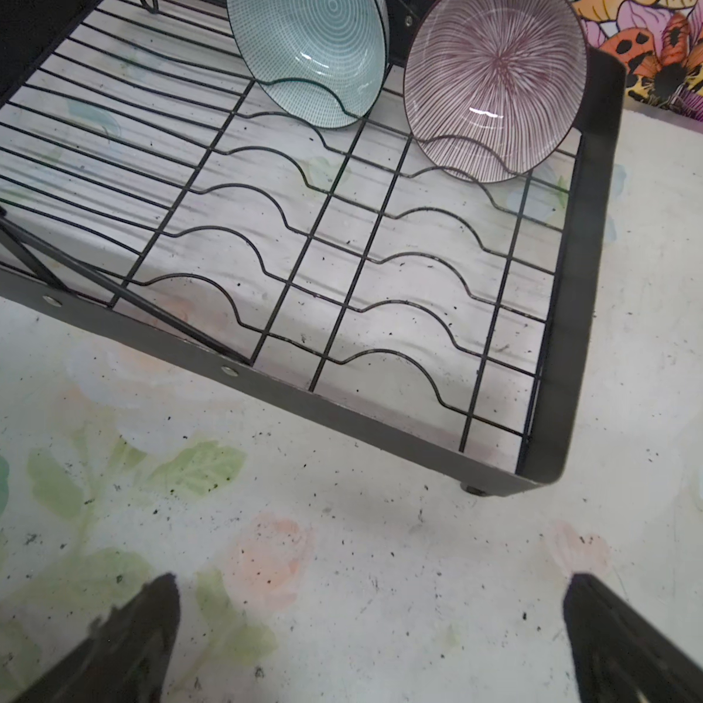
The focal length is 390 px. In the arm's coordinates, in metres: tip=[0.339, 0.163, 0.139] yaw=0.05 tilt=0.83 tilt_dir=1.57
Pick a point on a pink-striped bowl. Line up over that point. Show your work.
Pink-striped bowl: pixel (492, 91)
Where the gripper would land: (357, 559)
Gap right in the image: about 0.096 m
Gap up in the image: about 0.295 m
Image right, in the arm's axes = (cos(yaw), sin(yaw)) = (cos(0.05), sin(0.05)) = (0.999, 0.050)
Image up, in the arm's axes = (-sin(yaw), cos(yaw)) = (-0.050, 0.999)
Move = gap right * image right + gap up * image up = 0.096 * (0.999, 0.050) + 0.295 * (-0.050, 0.999) = (0.081, 0.300) m
Goal = tip + move = (0.339, 0.163) + (0.081, 0.300) = (0.420, 0.463) m
Distance to move = sqrt(0.081^2 + 0.300^2) = 0.311 m
Lined up to begin with (within 0.02 m)? 0.311 >= 0.02, so no
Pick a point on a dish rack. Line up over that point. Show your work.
Dish rack: pixel (583, 305)
Where the gripper would land: (357, 559)
Gap right in the image: about 0.115 m
Gap up in the image: about 0.115 m
Image right, in the arm's axes = (cos(yaw), sin(yaw)) = (cos(0.05), sin(0.05)) = (0.999, 0.050)
Image up, in the arm's axes = (-sin(yaw), cos(yaw)) = (-0.050, 0.999)
Move = gap right * image right + gap up * image up = 0.115 * (0.999, 0.050) + 0.115 * (-0.050, 0.999) = (0.109, 0.121) m
Goal = tip + move = (0.339, 0.163) + (0.109, 0.121) = (0.448, 0.284) m
Distance to move = sqrt(0.109^2 + 0.121^2) = 0.163 m
Lined up to begin with (within 0.02 m)? 0.163 >= 0.02, so no
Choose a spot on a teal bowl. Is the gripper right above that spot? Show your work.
Teal bowl: pixel (309, 54)
Where the gripper would land: (357, 559)
Gap right in the image: about -0.038 m
Gap up in the image: about 0.325 m
Image right, in the arm's axes = (cos(yaw), sin(yaw)) = (cos(0.05), sin(0.05)) = (0.999, 0.050)
Image up, in the arm's axes = (-sin(yaw), cos(yaw)) = (-0.050, 0.999)
Move = gap right * image right + gap up * image up = -0.038 * (0.999, 0.050) + 0.325 * (-0.050, 0.999) = (-0.054, 0.323) m
Goal = tip + move = (0.339, 0.163) + (-0.054, 0.323) = (0.285, 0.486) m
Distance to move = sqrt((-0.054)^2 + 0.323^2) = 0.327 m
Lined up (within 0.02 m)? 0.327 >= 0.02, so no
